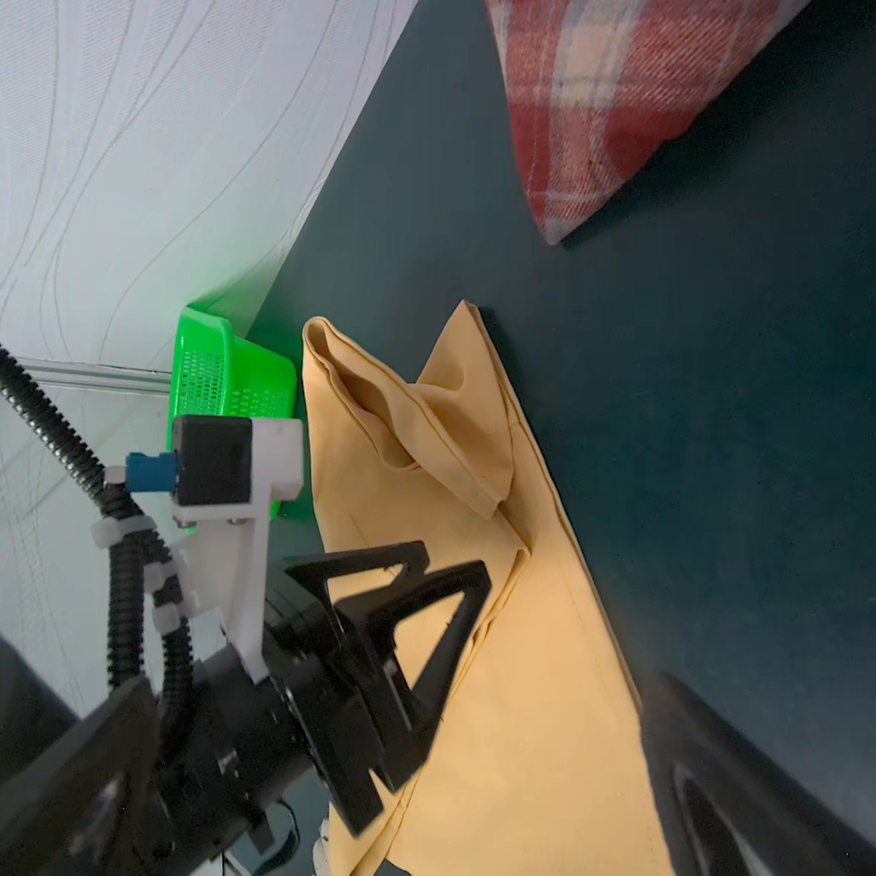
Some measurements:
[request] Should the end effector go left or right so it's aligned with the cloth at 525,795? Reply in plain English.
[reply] Compared with the jaws, the cloth at 525,795 is off to the right.
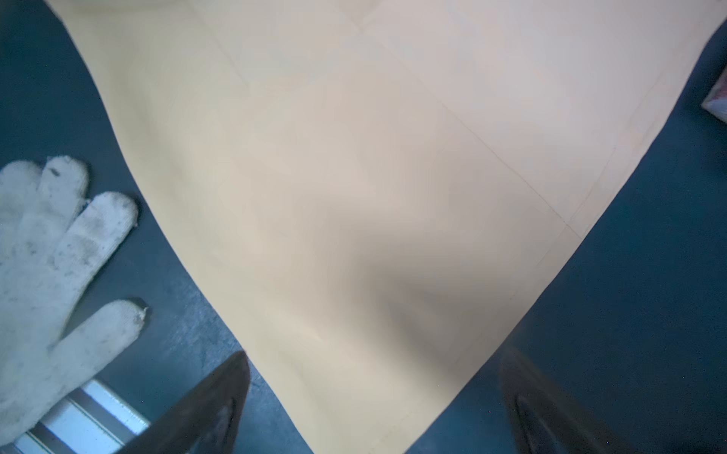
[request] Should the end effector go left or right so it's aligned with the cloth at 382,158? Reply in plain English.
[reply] Compared with the jaws, the cloth at 382,158 is off to the right.
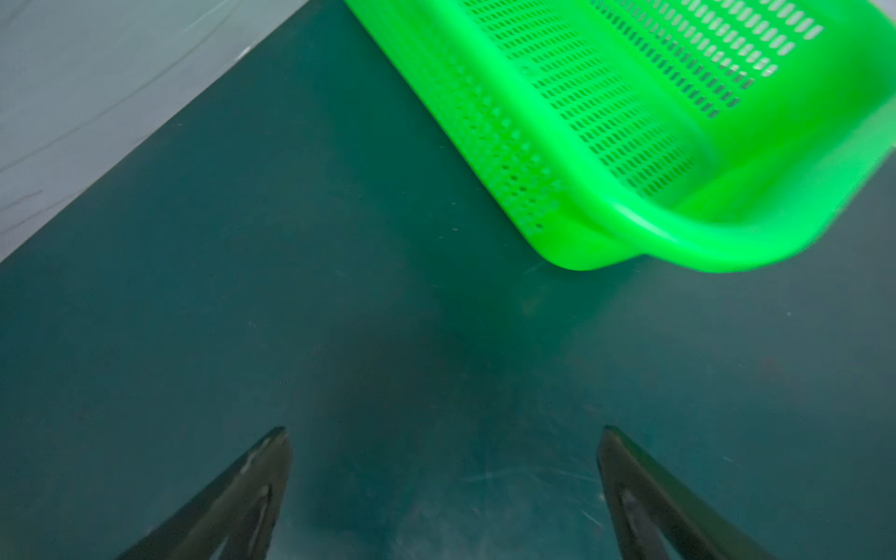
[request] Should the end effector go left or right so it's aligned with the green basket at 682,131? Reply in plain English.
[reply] Compared with the jaws, the green basket at 682,131 is off to the right.
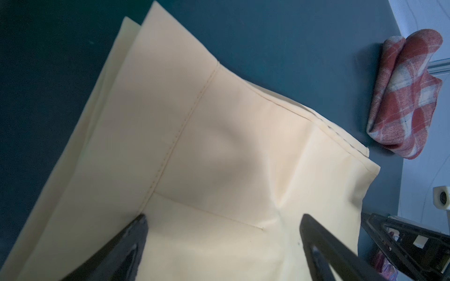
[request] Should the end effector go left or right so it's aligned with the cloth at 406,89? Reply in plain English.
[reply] Compared with the jaws, the cloth at 406,89 is off to the right.
